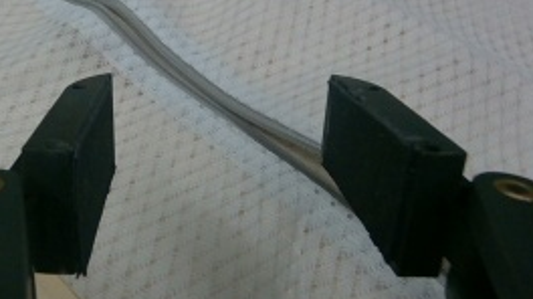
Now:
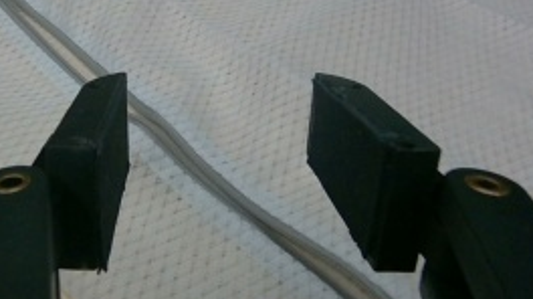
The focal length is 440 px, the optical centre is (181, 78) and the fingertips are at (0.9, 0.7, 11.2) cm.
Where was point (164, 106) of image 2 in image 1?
out of view
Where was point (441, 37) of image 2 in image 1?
out of view
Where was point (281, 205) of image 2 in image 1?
[265, 97]
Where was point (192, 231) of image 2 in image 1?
[155, 128]
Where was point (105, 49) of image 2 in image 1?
out of view
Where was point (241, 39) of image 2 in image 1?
out of view
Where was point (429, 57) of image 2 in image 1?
out of view
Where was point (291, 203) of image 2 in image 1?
[277, 94]
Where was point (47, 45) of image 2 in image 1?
out of view
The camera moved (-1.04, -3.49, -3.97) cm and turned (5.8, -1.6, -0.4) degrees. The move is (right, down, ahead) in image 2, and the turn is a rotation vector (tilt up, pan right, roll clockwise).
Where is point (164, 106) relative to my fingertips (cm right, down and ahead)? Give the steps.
Match in image 1: out of view, so can't triangulate
Depth: about 24.6 cm
Right of the camera = (x - centre x) * depth / focal length = (164 - 181) * 24.6 / 440 = -1.0 cm
Down from the camera = (y - centre y) * depth / focal length = (106 - 78) * 24.6 / 440 = 1.6 cm
Offset = (right, down, depth) - fingertips = (-1.0, 1.6, 24.6) - (0.9, 0.7, 11.2) = (-1.9, 0.9, 13.4) cm
Is that point where the fingertips would close? no
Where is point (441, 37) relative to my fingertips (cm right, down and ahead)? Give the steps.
Match in image 1: out of view, so can't triangulate
Depth: about 28.2 cm
Right of the camera = (x - centre x) * depth / focal length = (441 - 181) * 28.2 / 440 = 16.7 cm
Down from the camera = (y - centre y) * depth / focal length = (37 - 78) * 28.2 / 440 = -2.6 cm
Offset = (right, down, depth) - fingertips = (16.7, -2.6, 28.2) - (0.9, 0.7, 11.2) = (15.8, -3.3, 17.0) cm
Is that point where the fingertips would close? no
